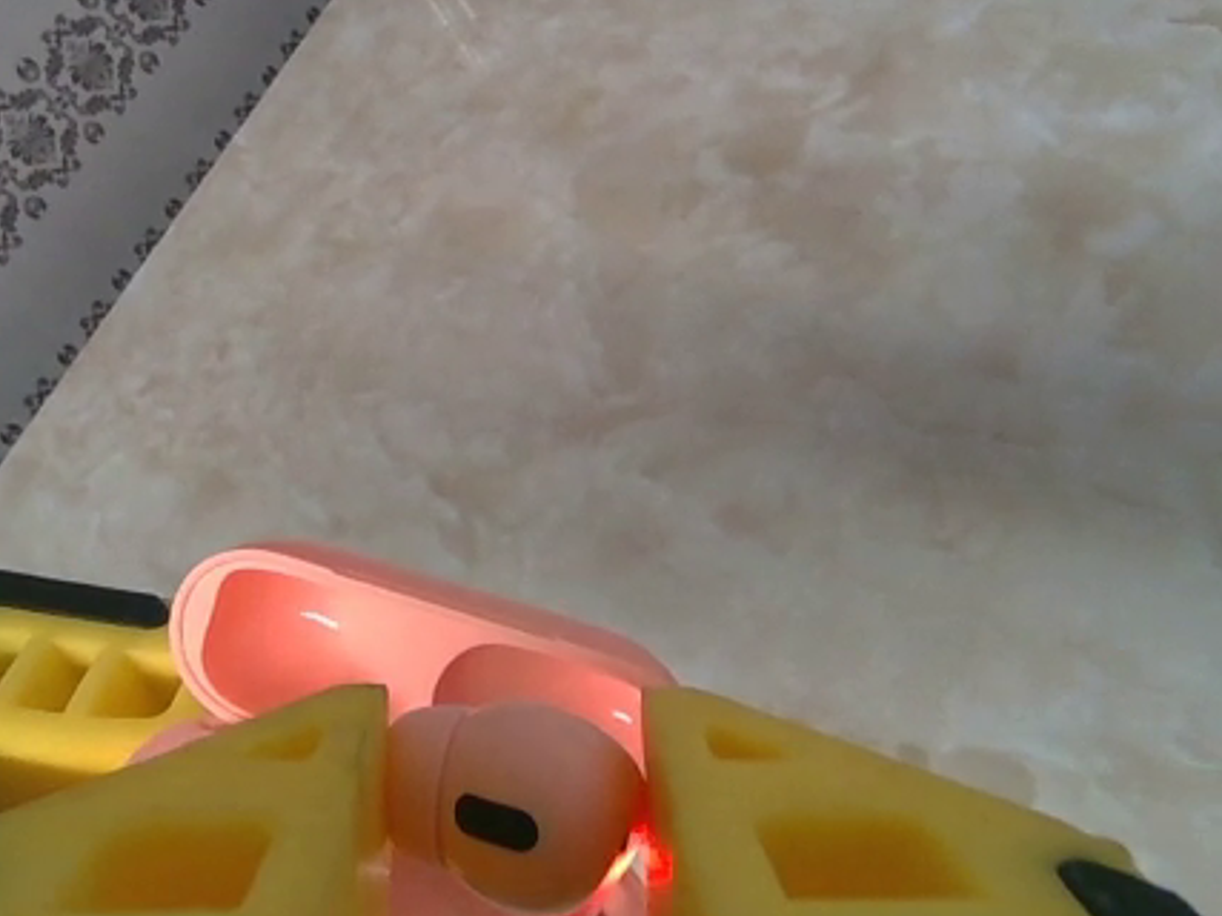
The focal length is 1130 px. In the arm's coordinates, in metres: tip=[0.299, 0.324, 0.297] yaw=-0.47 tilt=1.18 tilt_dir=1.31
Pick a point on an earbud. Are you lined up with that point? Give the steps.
Earbud: pixel (507, 794)
Going straight down, the gripper lands at: (520, 743)
Offset right in the picture ≈ 0.001 m
Offset up in the picture ≈ -0.005 m
Picture right, in the arm's axes = (cos(yaw), sin(yaw)) = (cos(-0.47), sin(-0.47)) = (0.892, -0.453)
Picture up, in the arm's axes = (-sin(yaw), cos(yaw)) = (0.453, 0.892)
Move = offset right × picture right + offset up × picture up = 0.001 × (0.892, -0.453) + (-0.005) × (0.453, 0.892) = (-0.001, -0.005) m
Target = tip + move = (0.299, 0.324) + (-0.001, -0.005) = (0.298, 0.319) m
Length of the move = √((-0.001)² + (-0.005)²) = 0.005 m
Lined up (within 0.02 m)? 0.005 < 0.02, so yes
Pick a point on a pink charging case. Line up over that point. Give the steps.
Pink charging case: pixel (273, 622)
Going straight down, the gripper lands at: (520, 743)
Offset right in the picture ≈ -0.036 m
Offset up in the picture ≈ 0.023 m
Picture right, in the arm's axes = (cos(yaw), sin(yaw)) = (cos(-0.47), sin(-0.47)) = (0.892, -0.453)
Picture up, in the arm's axes = (-sin(yaw), cos(yaw)) = (0.453, 0.892)
Move = offset right × picture right + offset up × picture up = -0.036 × (0.892, -0.453) + 0.023 × (0.453, 0.892) = (-0.022, 0.037) m
Target = tip + move = (0.299, 0.324) + (-0.022, 0.037) = (0.277, 0.361) m
Length of the move = √((-0.022)² + 0.037²) = 0.043 m
Lined up before the move (within 0.02 m)? 0.043 ≥ 0.02, so no
